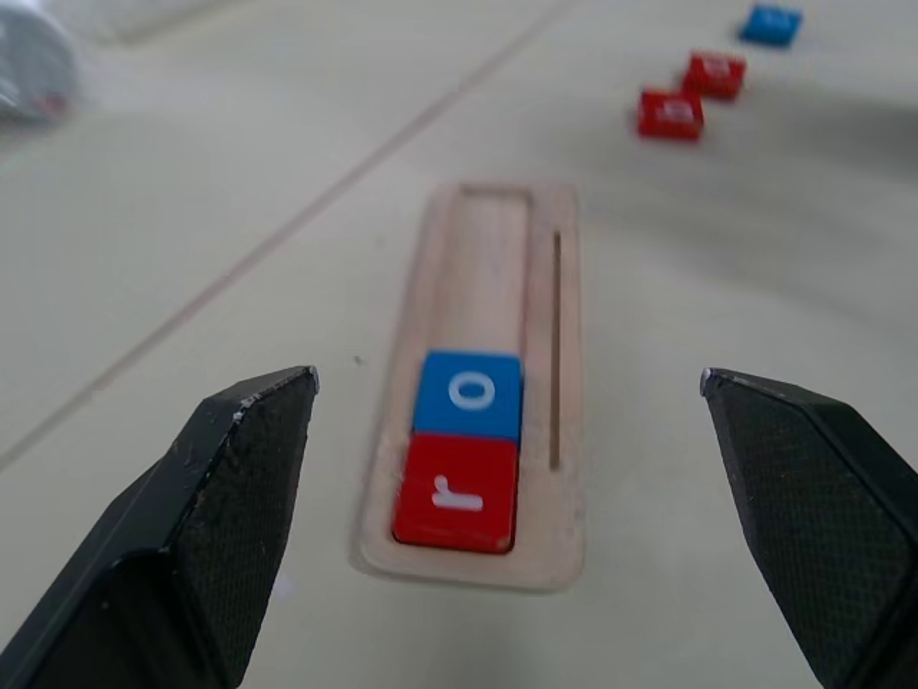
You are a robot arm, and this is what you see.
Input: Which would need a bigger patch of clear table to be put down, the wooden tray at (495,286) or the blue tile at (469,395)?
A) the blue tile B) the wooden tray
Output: B) the wooden tray
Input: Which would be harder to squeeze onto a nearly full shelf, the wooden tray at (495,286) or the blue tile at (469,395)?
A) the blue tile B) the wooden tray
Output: B) the wooden tray
